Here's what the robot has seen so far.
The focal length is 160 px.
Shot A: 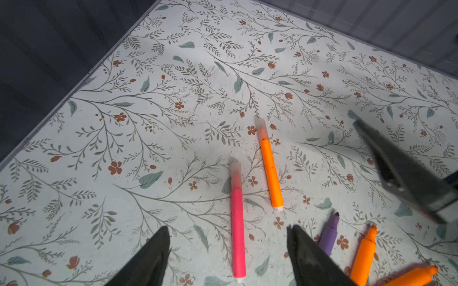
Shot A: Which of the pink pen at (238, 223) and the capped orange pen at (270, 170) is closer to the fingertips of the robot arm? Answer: The pink pen.
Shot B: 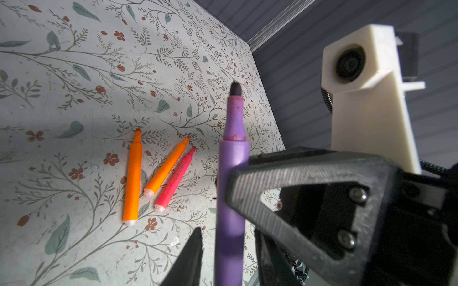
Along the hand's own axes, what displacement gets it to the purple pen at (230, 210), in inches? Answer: Right: 0.1 inches, up: 1.1 inches, back: 0.3 inches.
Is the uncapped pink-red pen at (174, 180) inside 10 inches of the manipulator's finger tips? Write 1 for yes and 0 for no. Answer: 1
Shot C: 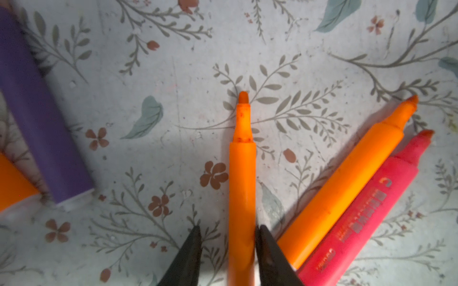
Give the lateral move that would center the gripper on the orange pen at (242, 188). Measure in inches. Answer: Right: 0.3 inches.
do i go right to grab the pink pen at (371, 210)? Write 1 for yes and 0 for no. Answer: 1
